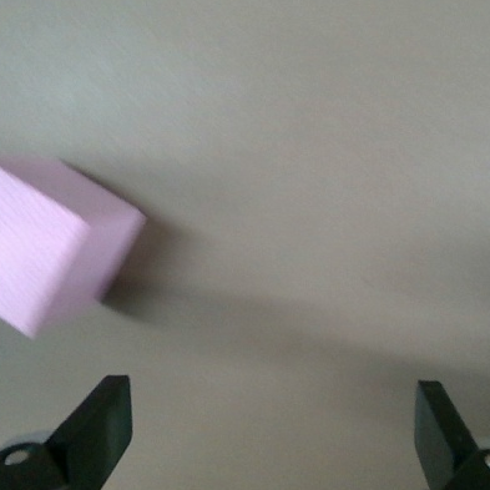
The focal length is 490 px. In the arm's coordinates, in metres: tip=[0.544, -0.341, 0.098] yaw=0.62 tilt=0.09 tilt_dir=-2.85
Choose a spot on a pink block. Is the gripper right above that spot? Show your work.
Pink block: pixel (30, 240)
Where the gripper would land: (302, 322)
Gap right in the image ≈ -0.114 m
Gap up in the image ≈ 0.053 m
Image right, in the arm's axes = (cos(yaw), sin(yaw)) = (cos(0.62), sin(0.62)) = (0.814, 0.581)
Image up, in the arm's axes = (-sin(yaw), cos(yaw)) = (-0.581, 0.814)
Move = gap right × image right + gap up × image up = -0.114 × (0.814, 0.581) + 0.053 × (-0.581, 0.814) = (-0.124, -0.023) m
New position = tip + move = (0.544, -0.341) + (-0.124, -0.023) = (0.420, -0.364) m
Length of the move = √((-0.124)² + (-0.023)²) = 0.126 m
Lined up (within 0.02 m)? 0.126 ≥ 0.02, so no
